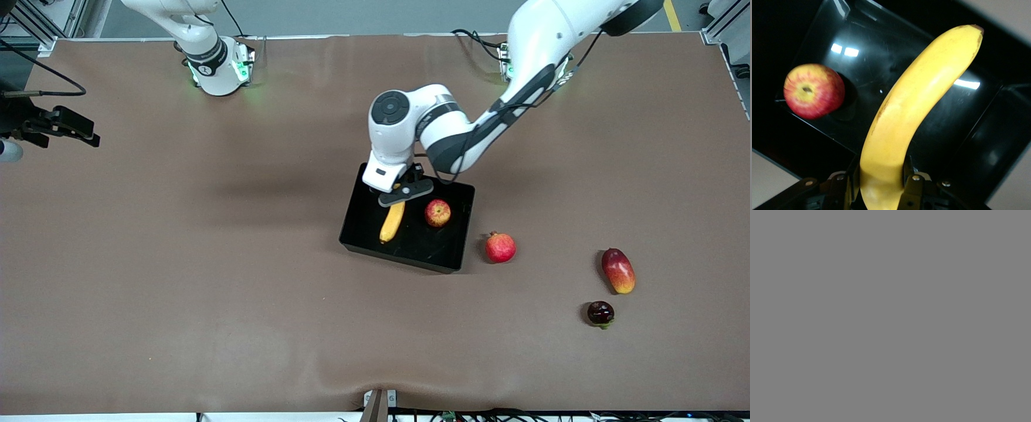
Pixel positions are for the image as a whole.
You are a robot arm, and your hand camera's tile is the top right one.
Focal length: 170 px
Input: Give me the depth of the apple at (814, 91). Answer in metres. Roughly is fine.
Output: ~0.20m
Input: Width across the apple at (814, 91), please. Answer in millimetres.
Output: ~74mm
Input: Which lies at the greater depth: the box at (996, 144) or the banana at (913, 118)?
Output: The box
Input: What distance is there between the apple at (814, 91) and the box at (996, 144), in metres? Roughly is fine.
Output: ~0.23m
